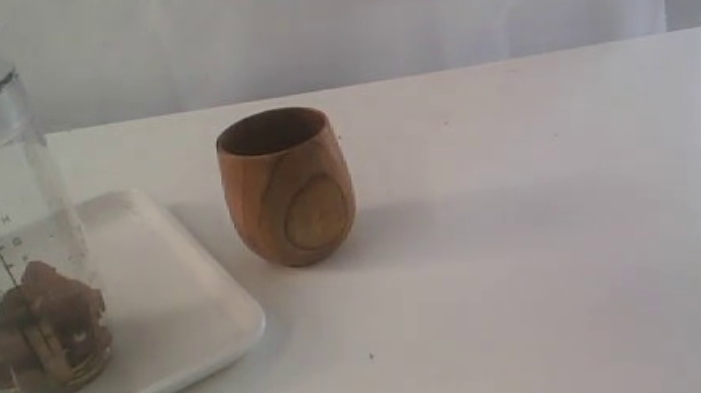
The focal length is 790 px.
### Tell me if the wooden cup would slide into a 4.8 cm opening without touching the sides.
nope

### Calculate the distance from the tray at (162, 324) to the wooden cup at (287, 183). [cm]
11.2

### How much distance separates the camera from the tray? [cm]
46.9

